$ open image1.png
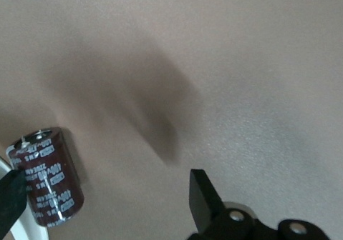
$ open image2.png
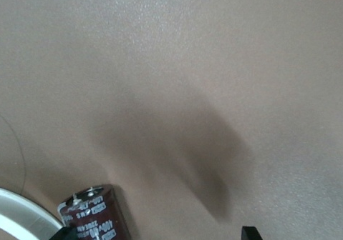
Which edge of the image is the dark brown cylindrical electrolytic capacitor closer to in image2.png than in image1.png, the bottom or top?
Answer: Bottom.
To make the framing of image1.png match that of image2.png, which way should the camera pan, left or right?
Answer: Left.
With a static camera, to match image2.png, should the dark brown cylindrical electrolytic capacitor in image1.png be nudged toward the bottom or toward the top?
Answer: Toward the bottom.
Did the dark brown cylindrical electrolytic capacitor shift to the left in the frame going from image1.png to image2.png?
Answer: No.
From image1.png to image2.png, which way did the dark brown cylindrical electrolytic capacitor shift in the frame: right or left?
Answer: Right.
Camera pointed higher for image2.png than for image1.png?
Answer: Yes.
